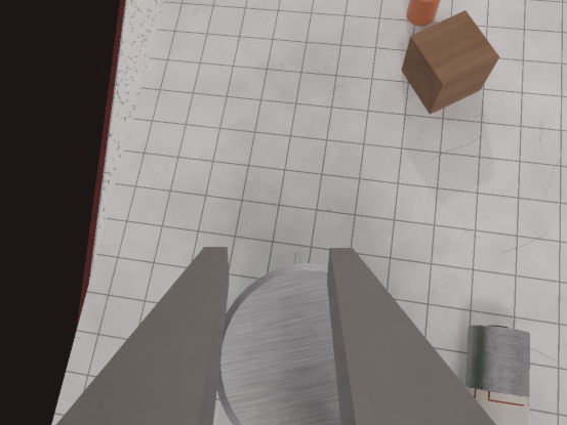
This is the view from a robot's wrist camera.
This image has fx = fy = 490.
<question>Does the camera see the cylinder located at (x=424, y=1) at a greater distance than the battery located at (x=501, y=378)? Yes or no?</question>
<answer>yes</answer>
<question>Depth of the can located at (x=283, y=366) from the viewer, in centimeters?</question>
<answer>20.8</answer>
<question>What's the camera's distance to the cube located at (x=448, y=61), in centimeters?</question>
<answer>24.6</answer>
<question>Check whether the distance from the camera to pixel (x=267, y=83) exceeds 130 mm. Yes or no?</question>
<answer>yes</answer>
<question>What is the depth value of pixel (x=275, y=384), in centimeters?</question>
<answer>20.7</answer>
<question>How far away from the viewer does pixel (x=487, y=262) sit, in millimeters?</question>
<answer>248</answer>
